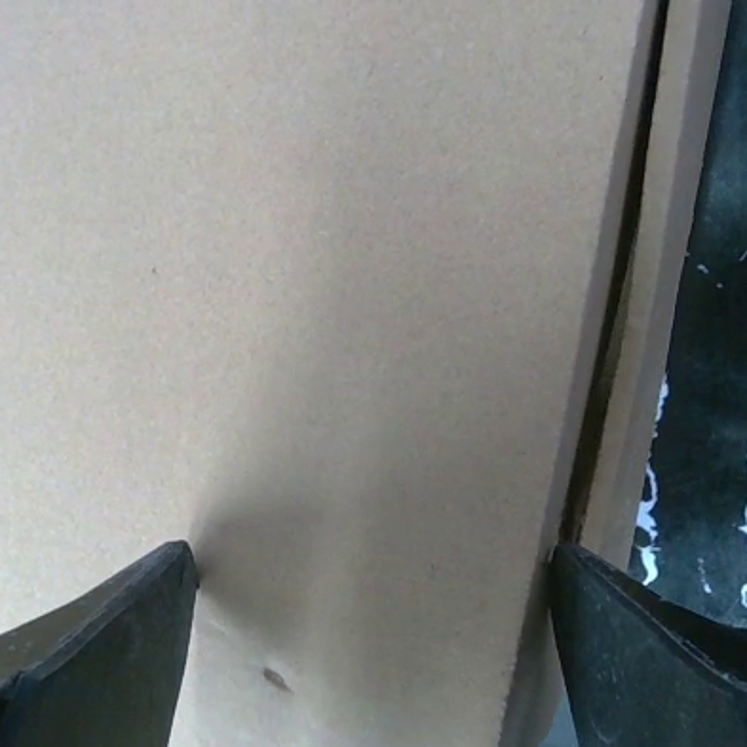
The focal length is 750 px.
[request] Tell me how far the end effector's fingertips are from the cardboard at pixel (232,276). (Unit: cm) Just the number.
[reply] 6.2
